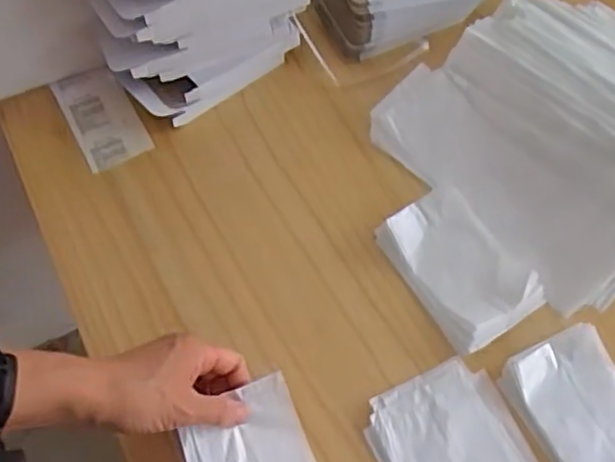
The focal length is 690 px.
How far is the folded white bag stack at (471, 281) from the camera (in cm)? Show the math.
Opposite edges: (416, 201), (510, 330)
Physical size: about 13.8 cm
Size in the image = sqrt((510 - 416)^2 + (330 - 201)^2) = 160 px
Depth = focal length * physical size / size in the image = 690 * 13.8 / 160 = 59.5 cm
